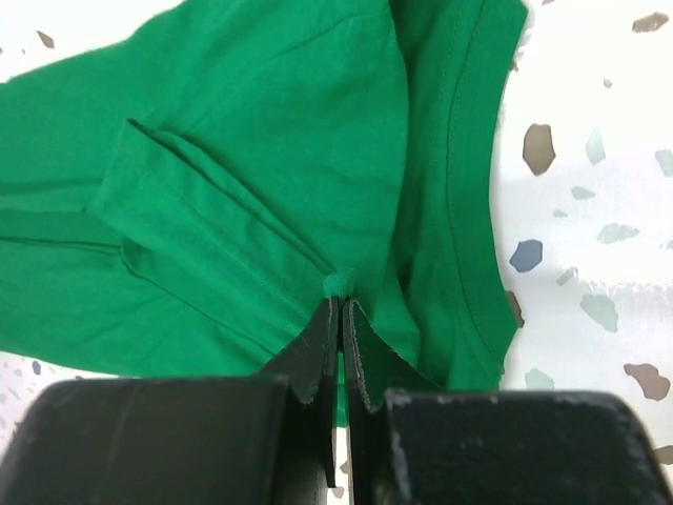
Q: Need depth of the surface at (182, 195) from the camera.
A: ~22.6 centimeters
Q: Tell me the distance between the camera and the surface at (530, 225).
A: ~17.8 centimeters
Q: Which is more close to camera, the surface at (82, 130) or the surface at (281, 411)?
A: The surface at (281, 411)
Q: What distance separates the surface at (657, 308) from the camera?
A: ~16.6 centimeters
